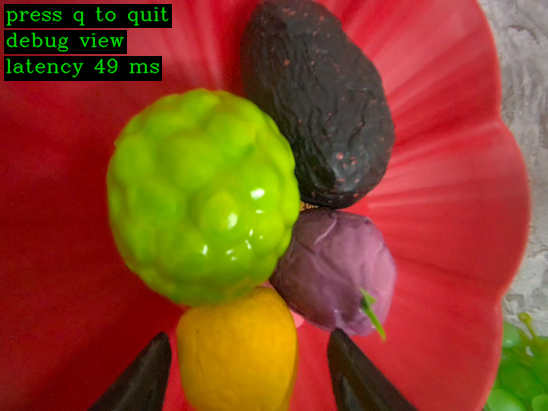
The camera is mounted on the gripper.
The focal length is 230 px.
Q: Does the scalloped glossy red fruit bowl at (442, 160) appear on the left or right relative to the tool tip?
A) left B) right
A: B) right
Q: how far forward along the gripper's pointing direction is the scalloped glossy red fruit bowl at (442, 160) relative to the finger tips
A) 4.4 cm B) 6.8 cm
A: B) 6.8 cm
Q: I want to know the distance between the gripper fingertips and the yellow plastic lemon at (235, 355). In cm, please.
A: 1.4 cm.
